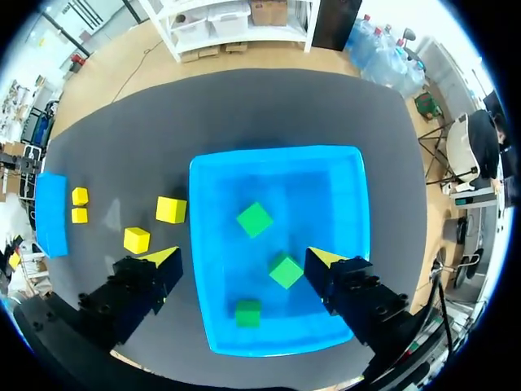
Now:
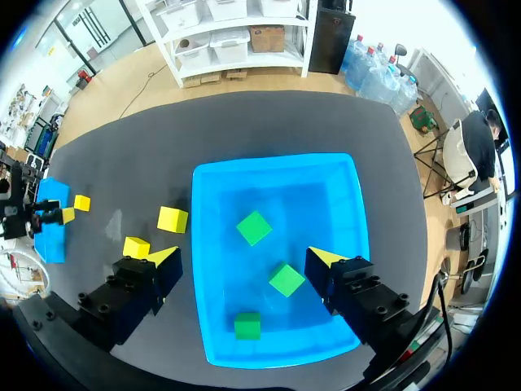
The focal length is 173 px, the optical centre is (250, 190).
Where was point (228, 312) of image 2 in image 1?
[229, 300]
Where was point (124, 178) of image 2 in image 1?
[120, 167]
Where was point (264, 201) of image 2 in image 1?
[266, 190]
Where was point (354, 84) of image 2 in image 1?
[359, 62]
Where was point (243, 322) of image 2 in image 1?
[244, 312]
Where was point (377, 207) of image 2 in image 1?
[380, 200]
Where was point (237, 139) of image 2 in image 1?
[236, 123]
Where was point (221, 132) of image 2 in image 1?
[219, 114]
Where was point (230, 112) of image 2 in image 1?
[229, 93]
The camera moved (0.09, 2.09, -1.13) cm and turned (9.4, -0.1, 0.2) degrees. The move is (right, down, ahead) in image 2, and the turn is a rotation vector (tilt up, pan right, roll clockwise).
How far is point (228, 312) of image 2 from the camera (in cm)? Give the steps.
Same point in image 1: (229, 300)
Lens distortion: too large to triangulate
Estimated depth ≈ 18.9 cm
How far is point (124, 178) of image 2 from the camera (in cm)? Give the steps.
Same point in image 1: (120, 167)
Lens distortion: too large to triangulate
Estimated depth ≈ 26.2 cm
